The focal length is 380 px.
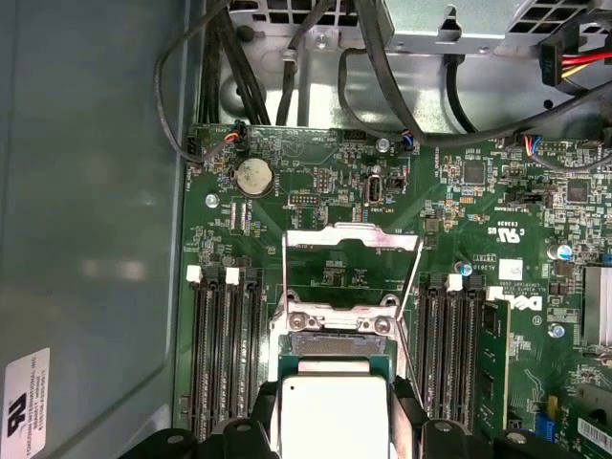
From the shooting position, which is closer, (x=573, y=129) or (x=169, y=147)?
(x=169, y=147)

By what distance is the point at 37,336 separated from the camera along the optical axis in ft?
0.350

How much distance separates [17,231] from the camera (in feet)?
0.323

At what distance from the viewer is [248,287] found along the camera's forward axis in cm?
19.9

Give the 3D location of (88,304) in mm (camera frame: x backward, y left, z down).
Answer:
(-131, 75, 24)

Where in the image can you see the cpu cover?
[354,237]

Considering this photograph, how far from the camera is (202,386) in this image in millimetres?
209

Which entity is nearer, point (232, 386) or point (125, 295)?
point (125, 295)

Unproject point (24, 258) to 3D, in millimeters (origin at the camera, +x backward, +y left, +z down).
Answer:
(-101, 76, 6)

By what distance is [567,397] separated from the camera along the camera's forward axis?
0.208 metres

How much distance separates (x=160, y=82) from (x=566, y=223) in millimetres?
226

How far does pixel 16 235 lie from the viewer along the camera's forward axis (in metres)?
0.098

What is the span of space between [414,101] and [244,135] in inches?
4.15

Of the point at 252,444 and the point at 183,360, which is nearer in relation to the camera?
the point at 252,444

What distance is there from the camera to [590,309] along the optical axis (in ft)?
0.666

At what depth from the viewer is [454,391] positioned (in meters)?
0.205

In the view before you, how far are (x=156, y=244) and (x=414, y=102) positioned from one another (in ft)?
0.552

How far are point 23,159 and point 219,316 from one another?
0.130 m
